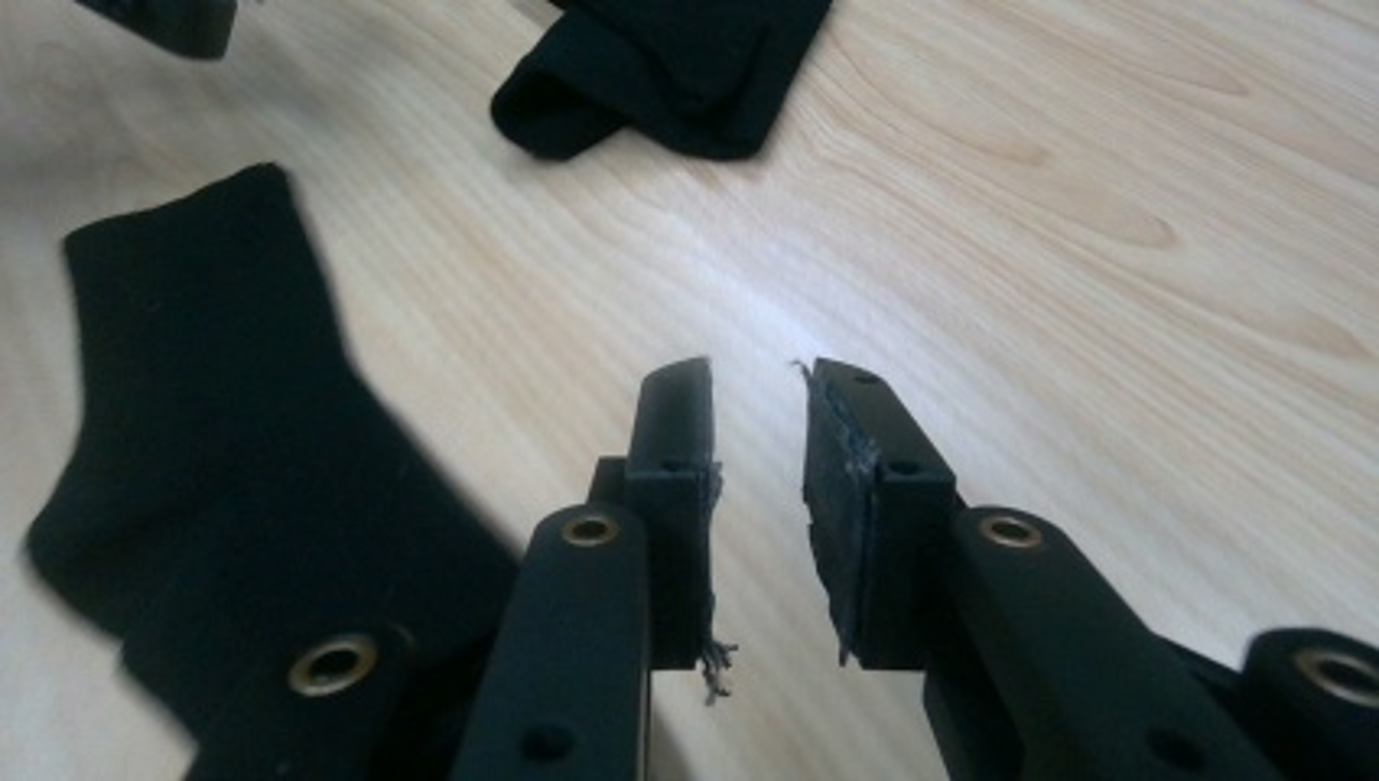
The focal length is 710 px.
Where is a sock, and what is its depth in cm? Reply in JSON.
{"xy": [678, 69], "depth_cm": 21.7}
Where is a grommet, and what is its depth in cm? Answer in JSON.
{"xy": [336, 662], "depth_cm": 6.1}
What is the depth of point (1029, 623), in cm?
6.0
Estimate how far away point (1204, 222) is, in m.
0.193
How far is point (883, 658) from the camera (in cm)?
8.3
